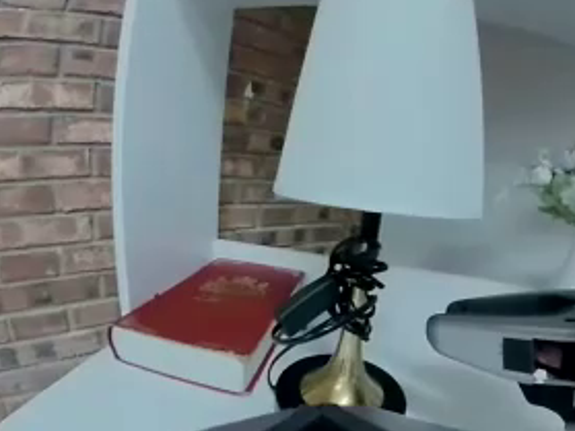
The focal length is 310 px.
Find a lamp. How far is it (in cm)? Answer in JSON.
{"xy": [380, 83], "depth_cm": 16.0}
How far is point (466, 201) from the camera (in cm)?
17.1
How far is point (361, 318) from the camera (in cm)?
25.4
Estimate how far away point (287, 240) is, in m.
0.821
